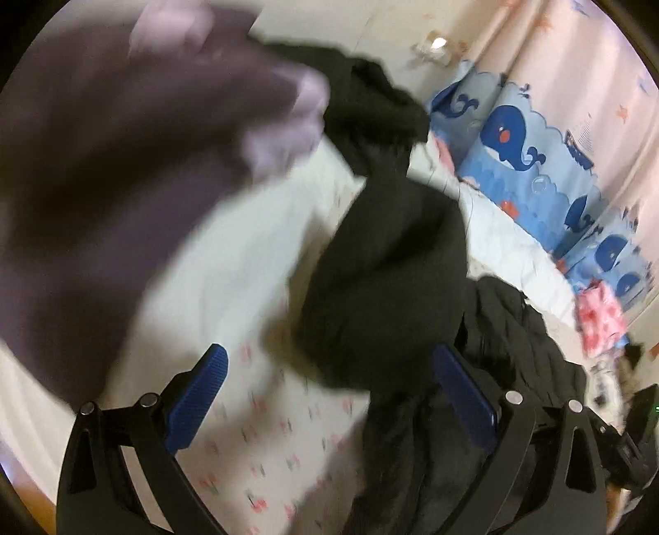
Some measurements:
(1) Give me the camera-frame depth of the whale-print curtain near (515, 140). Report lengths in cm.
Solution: 64.4 centimetres
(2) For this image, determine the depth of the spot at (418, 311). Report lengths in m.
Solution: 0.186 metres
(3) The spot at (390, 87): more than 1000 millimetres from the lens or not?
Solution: No
